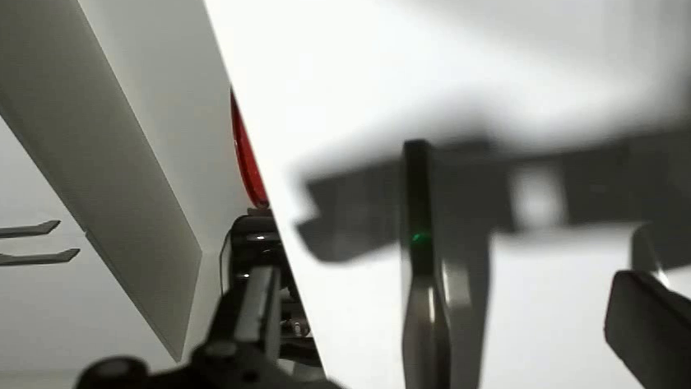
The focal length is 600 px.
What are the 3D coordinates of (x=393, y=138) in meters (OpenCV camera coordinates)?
(0.012, -0.014, 0.148)

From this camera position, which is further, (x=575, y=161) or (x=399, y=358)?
(x=399, y=358)

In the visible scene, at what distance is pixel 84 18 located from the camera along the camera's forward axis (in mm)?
1017

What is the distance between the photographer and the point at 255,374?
0.106 meters

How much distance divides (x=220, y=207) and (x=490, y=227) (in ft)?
4.202

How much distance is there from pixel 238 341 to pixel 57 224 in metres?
1.008

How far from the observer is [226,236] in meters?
1.492

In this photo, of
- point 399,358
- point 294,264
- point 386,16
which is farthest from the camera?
point 399,358

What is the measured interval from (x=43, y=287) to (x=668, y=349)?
1226mm

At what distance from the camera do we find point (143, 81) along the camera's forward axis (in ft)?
3.676

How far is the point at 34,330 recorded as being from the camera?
128.3 cm

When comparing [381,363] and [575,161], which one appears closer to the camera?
[575,161]

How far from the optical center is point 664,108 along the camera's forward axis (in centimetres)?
13.8

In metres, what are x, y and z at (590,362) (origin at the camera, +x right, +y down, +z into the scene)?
(0.092, 0.063, 0.227)

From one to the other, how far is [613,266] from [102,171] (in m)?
1.033

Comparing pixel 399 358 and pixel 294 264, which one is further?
pixel 399 358

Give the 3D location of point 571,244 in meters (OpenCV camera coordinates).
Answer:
(0.064, 0.014, 0.173)

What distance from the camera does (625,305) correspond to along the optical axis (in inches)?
6.06

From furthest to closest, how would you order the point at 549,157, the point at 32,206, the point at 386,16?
the point at 32,206 → the point at 549,157 → the point at 386,16

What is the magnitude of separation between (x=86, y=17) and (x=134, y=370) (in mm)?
1054

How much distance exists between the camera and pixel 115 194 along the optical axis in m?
1.117

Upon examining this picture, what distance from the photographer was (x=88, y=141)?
103.1cm

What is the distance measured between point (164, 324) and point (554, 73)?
131.4 cm
